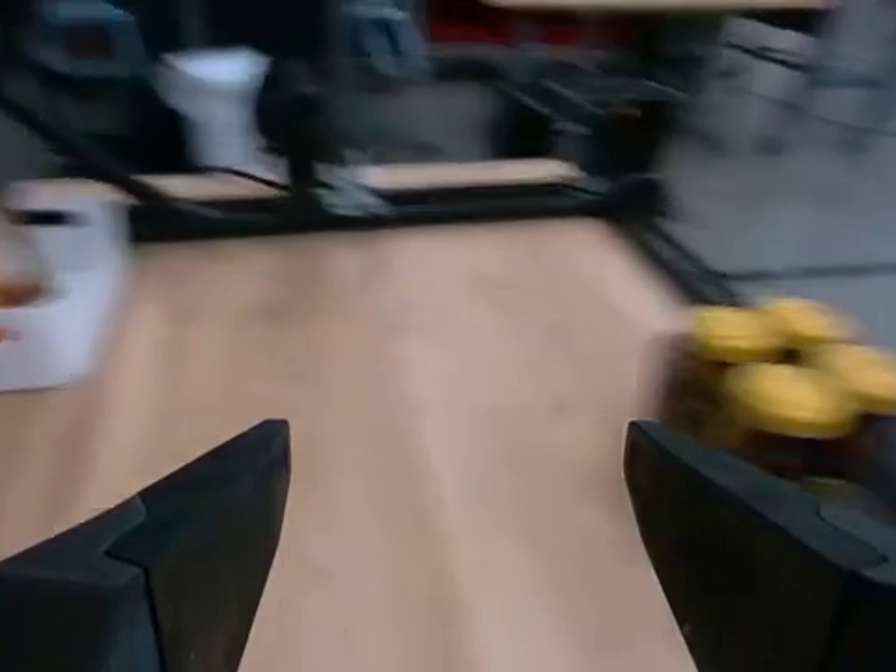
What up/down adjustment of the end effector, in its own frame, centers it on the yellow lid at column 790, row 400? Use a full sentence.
The up/down offset of the yellow lid at column 790, row 400 from the tool axis, in the gripper frame, is 3.5 inches down.

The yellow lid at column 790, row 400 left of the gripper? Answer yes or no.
no

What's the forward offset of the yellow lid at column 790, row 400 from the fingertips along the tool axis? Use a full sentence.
The axial distance from the jaws to the yellow lid at column 790, row 400 is 7.8 inches.

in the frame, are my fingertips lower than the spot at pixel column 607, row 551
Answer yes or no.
No.

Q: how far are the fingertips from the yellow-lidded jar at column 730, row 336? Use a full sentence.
The distance separating the yellow-lidded jar at column 730, row 336 from the fingertips is 12.7 inches.

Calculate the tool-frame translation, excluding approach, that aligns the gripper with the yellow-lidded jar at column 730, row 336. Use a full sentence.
To center the yellow-lidded jar at column 730, row 336 on the tool axis, the gripper moves 7.5 inches right and 2.9 inches down.

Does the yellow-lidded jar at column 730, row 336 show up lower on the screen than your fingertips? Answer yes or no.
No.

